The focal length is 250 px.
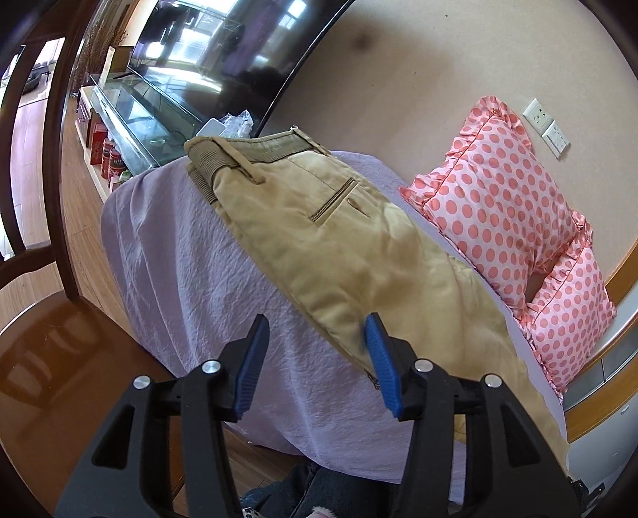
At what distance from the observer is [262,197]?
13.8cm

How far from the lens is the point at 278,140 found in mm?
226

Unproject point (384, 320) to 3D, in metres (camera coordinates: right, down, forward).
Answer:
(0.038, 0.035, 0.137)

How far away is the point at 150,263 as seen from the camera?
175 millimetres

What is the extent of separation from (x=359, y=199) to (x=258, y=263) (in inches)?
5.08

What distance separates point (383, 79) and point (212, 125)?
0.51m

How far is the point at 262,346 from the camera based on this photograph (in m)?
0.10

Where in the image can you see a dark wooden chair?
(48, 311)

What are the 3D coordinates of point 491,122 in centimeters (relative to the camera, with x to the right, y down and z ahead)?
(46.3, -36.7, 45.4)

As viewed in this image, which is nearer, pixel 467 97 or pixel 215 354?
pixel 215 354

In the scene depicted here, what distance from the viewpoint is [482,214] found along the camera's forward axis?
44.3cm

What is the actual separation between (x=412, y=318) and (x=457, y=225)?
0.40 meters

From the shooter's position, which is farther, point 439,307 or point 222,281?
point 439,307

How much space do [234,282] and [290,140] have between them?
0.17 metres

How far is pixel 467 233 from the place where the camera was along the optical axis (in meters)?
0.45

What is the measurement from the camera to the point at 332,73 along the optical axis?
2.015ft

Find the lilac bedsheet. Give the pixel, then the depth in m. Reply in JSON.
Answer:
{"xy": [191, 279], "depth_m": 0.172}

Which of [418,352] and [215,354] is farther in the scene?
[215,354]

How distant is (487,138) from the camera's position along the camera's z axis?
0.45 m
